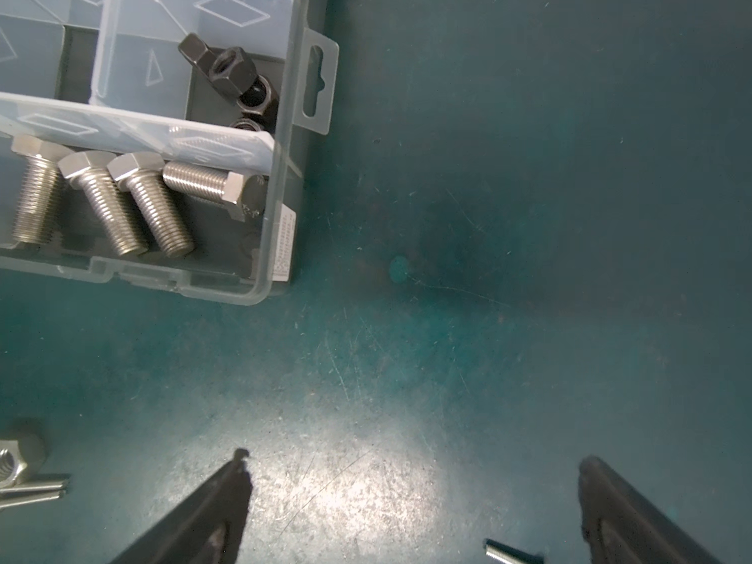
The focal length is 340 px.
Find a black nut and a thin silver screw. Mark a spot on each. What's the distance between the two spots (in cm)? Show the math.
Black nut: pixel (233, 74), depth ≈ 17.3 cm
Thin silver screw: pixel (38, 203), depth ≈ 17.3 cm
Offset in the image plane ≈ 11.7 cm
Depth offset = 17.3 - 17.3 = 0.0 cm
Straight-line distance = sqrt(offset in the image plane^2 + depth offset^2) = sqrt(11.7^2 + 0.0^2) = 11.7 cm
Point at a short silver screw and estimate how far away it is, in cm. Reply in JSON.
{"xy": [135, 169], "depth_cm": 17.0}
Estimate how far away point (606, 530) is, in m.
0.082
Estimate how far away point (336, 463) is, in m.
0.196
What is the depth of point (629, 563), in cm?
7.8
